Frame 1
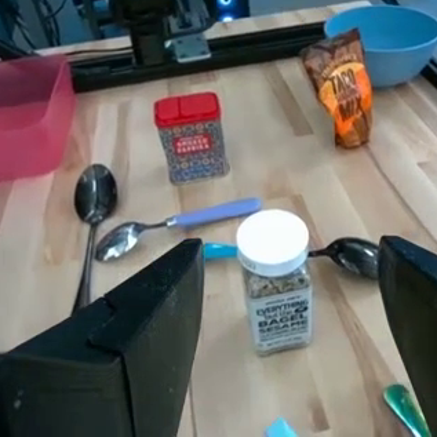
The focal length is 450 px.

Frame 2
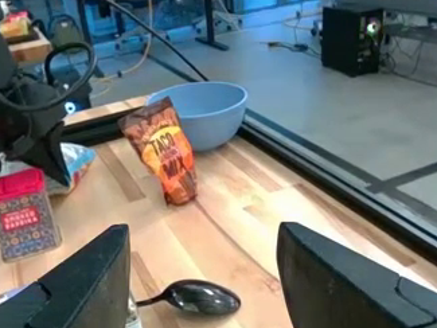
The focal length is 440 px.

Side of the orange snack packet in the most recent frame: left.
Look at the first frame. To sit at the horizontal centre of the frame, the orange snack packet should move left.
